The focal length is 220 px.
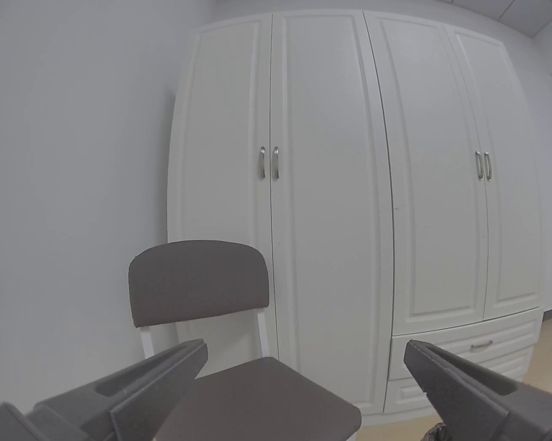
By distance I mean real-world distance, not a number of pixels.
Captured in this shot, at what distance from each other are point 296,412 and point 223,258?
1.387 feet

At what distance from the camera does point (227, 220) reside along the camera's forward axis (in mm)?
739

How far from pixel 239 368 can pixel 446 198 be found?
86.4cm

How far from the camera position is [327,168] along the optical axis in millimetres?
694

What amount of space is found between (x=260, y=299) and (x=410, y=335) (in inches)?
20.88

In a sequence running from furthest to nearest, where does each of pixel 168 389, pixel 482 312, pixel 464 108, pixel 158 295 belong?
pixel 464 108
pixel 482 312
pixel 158 295
pixel 168 389

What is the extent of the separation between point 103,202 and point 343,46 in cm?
108.4

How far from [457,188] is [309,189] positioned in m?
0.532

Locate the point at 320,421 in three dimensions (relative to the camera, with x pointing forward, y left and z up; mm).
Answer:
(321, -78, -399)

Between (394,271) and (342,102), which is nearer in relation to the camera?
(394,271)

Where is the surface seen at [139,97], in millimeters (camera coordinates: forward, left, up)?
(856, 631, 562)

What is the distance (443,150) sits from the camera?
628 millimetres

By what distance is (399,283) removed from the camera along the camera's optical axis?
2.077ft

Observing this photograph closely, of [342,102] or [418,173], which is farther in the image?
[342,102]

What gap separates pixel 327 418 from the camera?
33.0 centimetres

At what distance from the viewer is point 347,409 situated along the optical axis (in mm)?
345

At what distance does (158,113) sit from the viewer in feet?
3.179

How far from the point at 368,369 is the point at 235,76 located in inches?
47.45

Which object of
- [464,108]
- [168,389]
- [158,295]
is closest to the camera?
[168,389]

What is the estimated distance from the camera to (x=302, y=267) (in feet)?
2.264

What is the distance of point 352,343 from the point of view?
0.647 metres

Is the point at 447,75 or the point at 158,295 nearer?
the point at 158,295

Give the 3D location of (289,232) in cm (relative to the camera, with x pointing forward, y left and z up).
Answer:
(70.3, -4.4, -3.8)
